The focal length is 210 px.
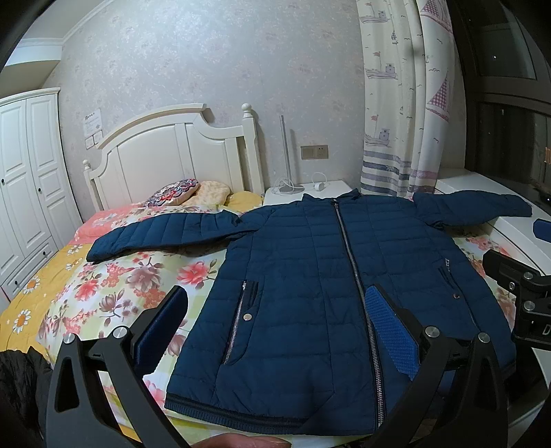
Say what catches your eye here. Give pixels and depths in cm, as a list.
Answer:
- navy quilted puffer jacket (310, 275): 35.7 cm
- floral-print bedspread (114, 286): 33.6 cm

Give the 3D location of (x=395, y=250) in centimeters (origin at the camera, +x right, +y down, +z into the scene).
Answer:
(23.8, 4.6, 37.5)

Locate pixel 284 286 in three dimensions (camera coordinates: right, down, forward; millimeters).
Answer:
(13, 98, 345)

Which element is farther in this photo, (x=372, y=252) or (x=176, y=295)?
(x=372, y=252)

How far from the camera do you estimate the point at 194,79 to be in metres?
1.05

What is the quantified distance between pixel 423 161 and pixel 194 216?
2.560ft

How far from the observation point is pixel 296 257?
1.345ft

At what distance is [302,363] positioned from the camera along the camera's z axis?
213 millimetres

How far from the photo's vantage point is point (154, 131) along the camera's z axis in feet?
3.86

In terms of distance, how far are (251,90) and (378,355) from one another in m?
1.38

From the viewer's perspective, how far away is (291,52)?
3.198 feet

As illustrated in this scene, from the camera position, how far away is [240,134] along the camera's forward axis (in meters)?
1.20

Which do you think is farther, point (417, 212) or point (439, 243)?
point (417, 212)

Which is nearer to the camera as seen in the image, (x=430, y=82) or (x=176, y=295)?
(x=176, y=295)

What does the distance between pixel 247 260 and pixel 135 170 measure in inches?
56.24

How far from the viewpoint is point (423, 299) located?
253 mm

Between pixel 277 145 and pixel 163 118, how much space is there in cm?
80.3

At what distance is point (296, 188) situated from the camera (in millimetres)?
1282
